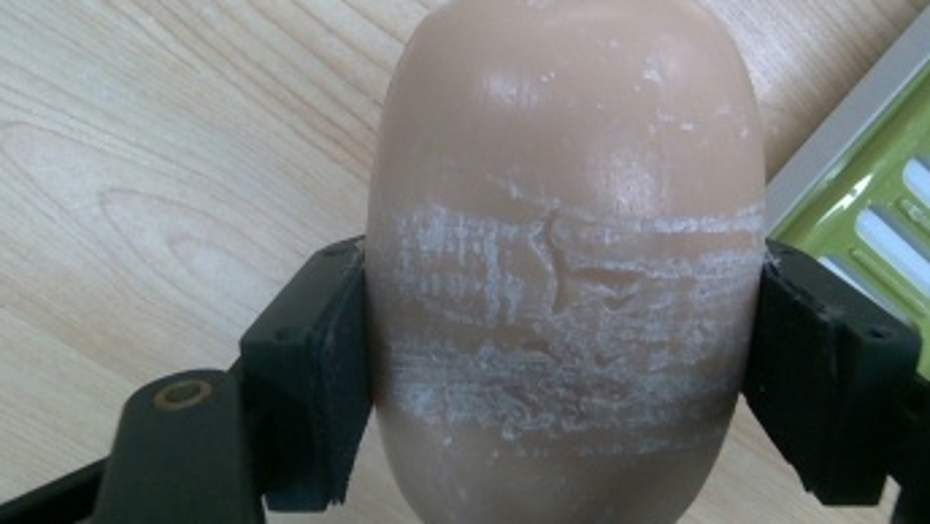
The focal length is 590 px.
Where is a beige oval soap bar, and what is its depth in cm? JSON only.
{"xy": [566, 182], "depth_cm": 6.3}
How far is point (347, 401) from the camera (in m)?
0.075
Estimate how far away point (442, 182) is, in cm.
6.6
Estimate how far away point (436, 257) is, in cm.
6.8
